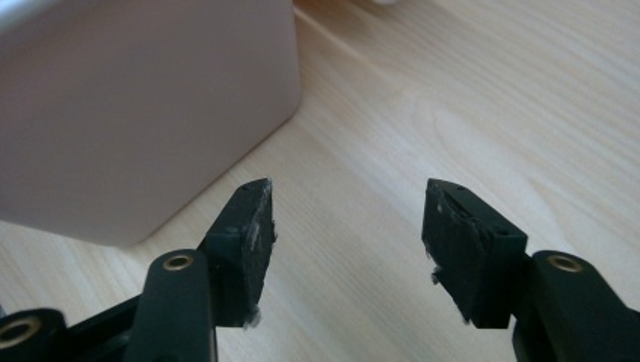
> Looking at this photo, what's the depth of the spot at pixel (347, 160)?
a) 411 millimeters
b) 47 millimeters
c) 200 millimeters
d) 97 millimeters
c
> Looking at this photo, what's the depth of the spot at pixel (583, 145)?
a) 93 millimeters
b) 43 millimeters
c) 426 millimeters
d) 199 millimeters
d
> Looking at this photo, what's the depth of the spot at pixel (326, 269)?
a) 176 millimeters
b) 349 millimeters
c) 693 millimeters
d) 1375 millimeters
a
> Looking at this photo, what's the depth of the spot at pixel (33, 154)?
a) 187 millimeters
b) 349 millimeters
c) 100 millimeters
c
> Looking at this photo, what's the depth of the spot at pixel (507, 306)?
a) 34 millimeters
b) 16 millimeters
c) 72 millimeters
c
